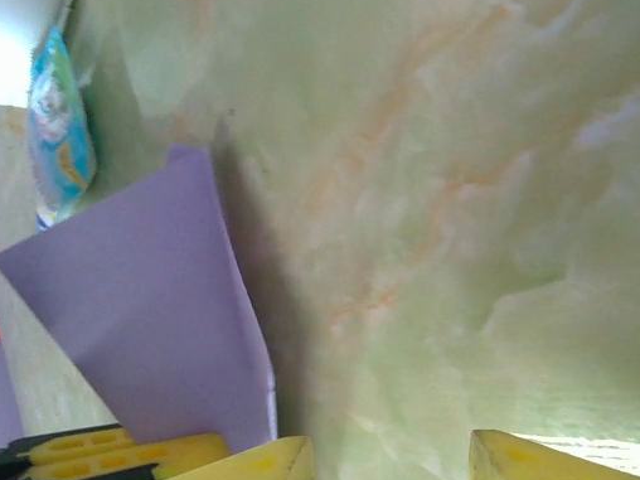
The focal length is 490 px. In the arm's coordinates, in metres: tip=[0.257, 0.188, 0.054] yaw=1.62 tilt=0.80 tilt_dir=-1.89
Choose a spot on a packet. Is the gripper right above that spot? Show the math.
Packet: at (61, 124)
Where the gripper would land: (503, 388)
Offset right in the image ≈ -0.244 m
Offset up in the image ≈ 0.085 m
Image right, in the arm's axes = (cos(yaw), sin(yaw)) = (cos(1.62), sin(1.62)) = (-0.049, 0.999)
Image up, in the arm's axes = (-sin(yaw), cos(yaw)) = (-0.999, -0.049)
Move = offset right × image right + offset up × image up = -0.244 × (-0.049, 0.999) + 0.085 × (-0.999, -0.049) = (-0.073, -0.248) m
Target = tip + move = (0.257, 0.188) + (-0.073, -0.248) = (0.184, -0.060) m
Length of the move = √((-0.073)² + (-0.248)²) = 0.259 m
Lined up (within 0.02 m)? 0.259 ≥ 0.02, so no
